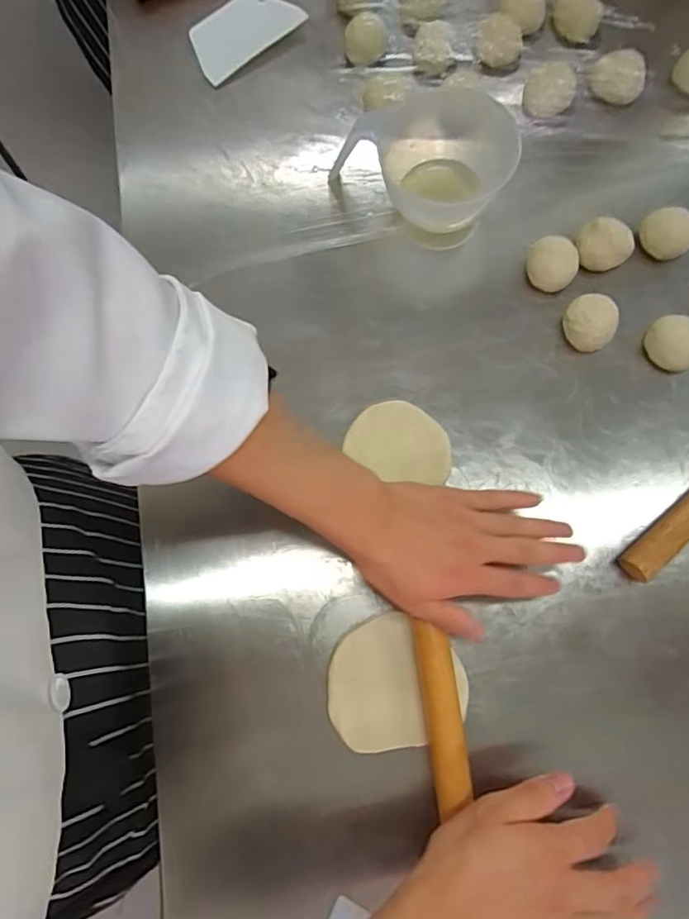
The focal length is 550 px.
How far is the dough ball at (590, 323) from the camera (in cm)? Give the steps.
Opposite edges: (590, 293), (590, 353)
Actual size ~ 5.4 cm
Size in the image = 353 - 293 = 60 px
Distance = focal length * actual size / size in the image = 550 * 5.4 / 60 = 49.5 cm
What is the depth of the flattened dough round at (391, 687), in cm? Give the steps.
Opposite edges: (326, 684), (468, 685)
Actual size ~ 11.3 cm
Size in the image = sqrt((468 - 326)**2 + (685 - 684)**2) = 142 px
Distance = focal length * actual size / size in the image = 550 * 11.3 / 142 = 43.8 cm
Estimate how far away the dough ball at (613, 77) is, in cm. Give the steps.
Opposite edges: (586, 78), (646, 78)
Actual size ~ 5.9 cm
Size in the image = 646 - 586 = 60 px
Distance = focal length * actual size / size in the image = 550 * 5.9 / 60 = 54.1 cm
